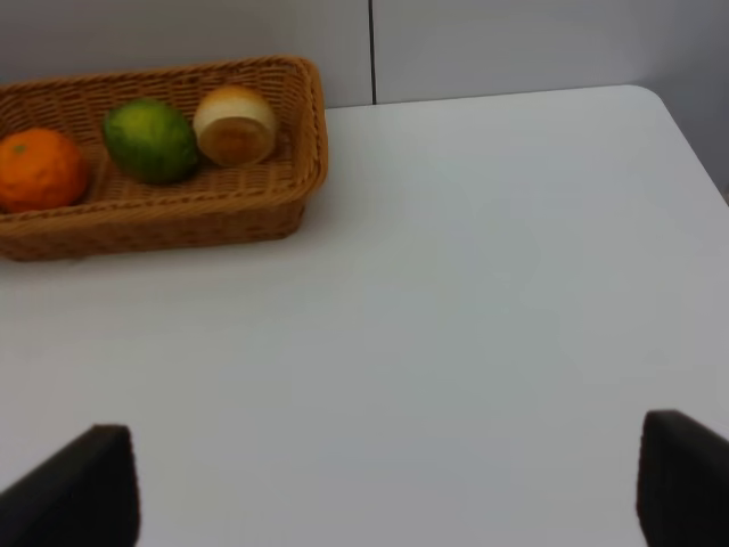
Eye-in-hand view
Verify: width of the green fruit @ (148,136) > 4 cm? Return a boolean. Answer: True
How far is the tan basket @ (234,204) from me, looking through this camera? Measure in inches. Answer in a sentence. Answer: The depth of the tan basket @ (234,204) is 19.1 in.
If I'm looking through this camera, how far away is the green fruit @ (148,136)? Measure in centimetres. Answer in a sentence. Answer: The estimated depth of the green fruit @ (148,136) from the camera is 55.4 cm.
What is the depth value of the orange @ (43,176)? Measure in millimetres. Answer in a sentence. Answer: The orange @ (43,176) is at a depth of 552 mm.
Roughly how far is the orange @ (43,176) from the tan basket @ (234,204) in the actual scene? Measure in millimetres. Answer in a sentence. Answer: A straight line from the orange @ (43,176) to the tan basket @ (234,204) would be 178 mm long.
